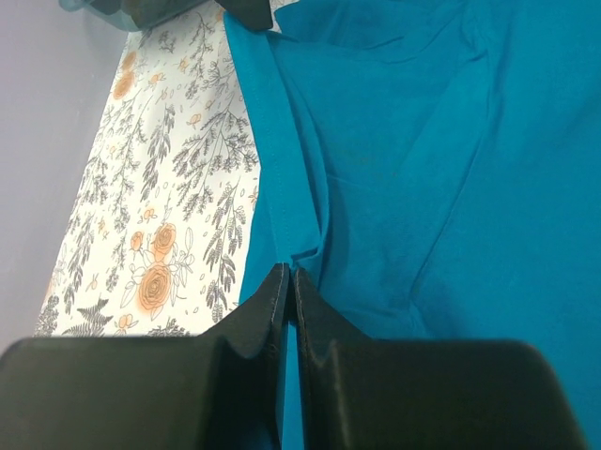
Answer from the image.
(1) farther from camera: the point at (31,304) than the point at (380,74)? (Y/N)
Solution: Y
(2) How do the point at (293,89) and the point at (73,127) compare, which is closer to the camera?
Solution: point at (293,89)
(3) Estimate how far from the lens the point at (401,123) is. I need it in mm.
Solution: 227
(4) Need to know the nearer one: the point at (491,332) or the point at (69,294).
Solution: point at (491,332)
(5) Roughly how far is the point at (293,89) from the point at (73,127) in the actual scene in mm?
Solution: 362
